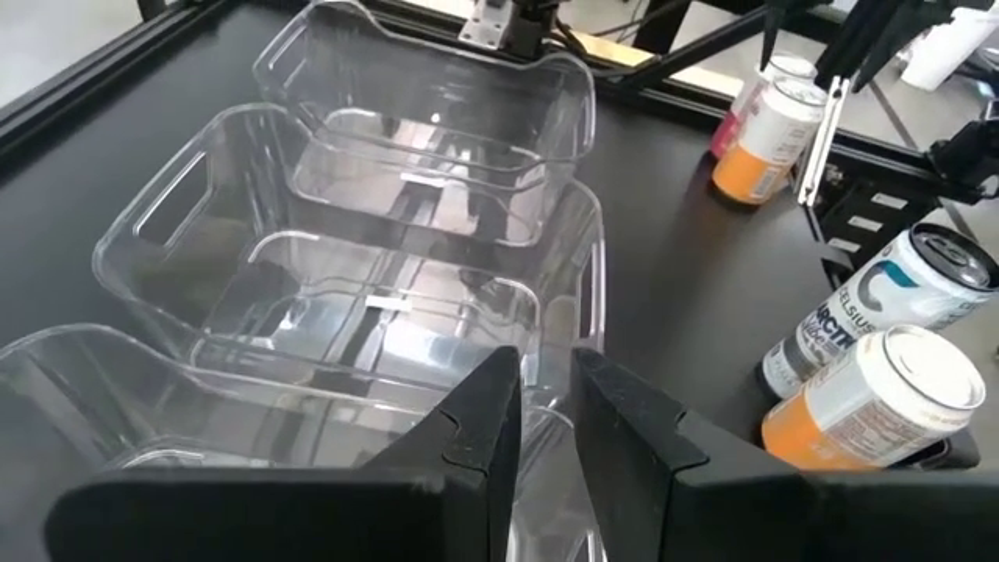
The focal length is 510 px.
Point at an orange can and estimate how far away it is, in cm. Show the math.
Location: (789, 108)
Endpoints: (743, 124), (799, 156)
Span in pixels = sqrt((799 - 743)^2 + (156 - 124)^2) = 64 px
Physical span ≈ 6.4 cm
Depth = focal length * physical span / span in pixels = 510 * 6.4 / 64 = 51.0 cm
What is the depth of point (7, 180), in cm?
38.3
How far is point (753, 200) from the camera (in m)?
0.553
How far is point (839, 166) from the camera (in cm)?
67.7
